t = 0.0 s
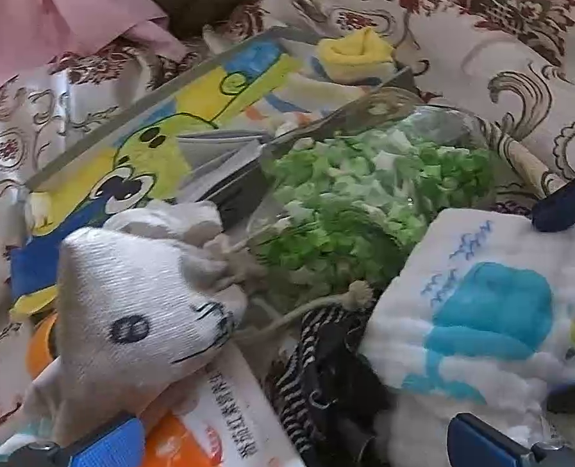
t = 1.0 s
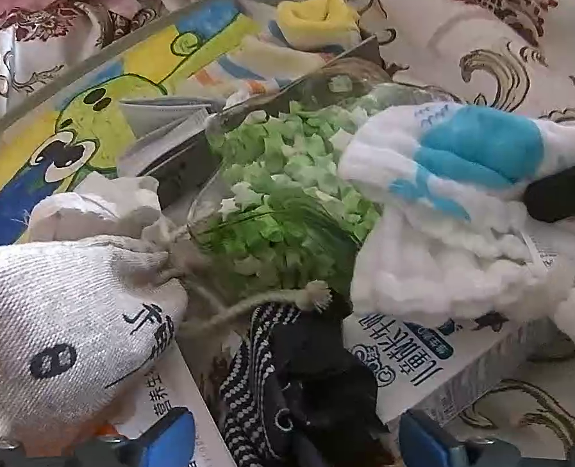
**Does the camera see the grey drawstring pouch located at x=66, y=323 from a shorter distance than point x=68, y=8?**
yes

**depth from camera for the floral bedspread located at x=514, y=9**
approximately 323mm

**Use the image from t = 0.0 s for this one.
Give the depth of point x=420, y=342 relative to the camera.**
approximately 167mm

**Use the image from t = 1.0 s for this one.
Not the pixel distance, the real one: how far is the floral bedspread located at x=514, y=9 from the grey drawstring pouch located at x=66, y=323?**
approximately 376mm

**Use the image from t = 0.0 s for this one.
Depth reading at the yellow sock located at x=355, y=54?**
approximately 395mm

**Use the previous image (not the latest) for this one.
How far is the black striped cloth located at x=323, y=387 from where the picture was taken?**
approximately 173mm

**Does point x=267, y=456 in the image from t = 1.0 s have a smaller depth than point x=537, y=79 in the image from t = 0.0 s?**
yes

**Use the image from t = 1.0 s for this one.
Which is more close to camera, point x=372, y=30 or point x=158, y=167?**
point x=158, y=167

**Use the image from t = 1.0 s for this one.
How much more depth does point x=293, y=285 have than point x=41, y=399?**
approximately 116mm

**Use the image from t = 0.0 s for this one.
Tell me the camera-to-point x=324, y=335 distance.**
approximately 196mm

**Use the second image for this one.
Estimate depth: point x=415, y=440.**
approximately 109mm

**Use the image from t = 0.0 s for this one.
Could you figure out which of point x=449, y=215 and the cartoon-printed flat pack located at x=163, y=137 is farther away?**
the cartoon-printed flat pack located at x=163, y=137

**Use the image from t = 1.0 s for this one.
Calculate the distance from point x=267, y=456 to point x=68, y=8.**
approximately 681mm

